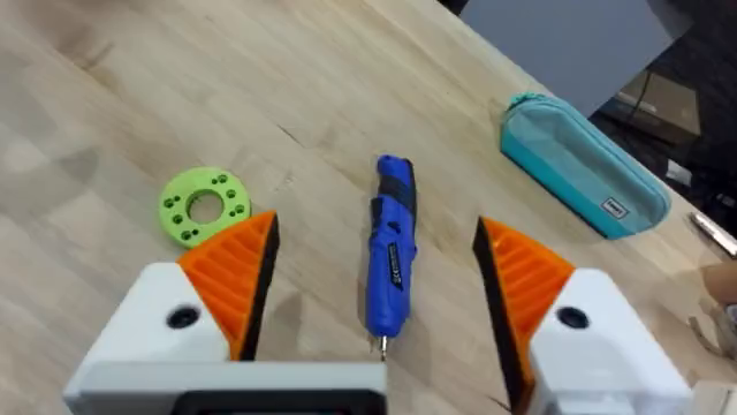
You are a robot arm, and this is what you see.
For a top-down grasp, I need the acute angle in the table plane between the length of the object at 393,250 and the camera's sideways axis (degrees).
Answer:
87°
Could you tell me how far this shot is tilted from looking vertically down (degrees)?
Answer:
21°
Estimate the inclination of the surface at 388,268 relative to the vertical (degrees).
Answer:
68°
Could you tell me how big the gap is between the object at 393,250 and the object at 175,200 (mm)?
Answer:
121 millimeters
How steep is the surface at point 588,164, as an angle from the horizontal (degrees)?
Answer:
75°
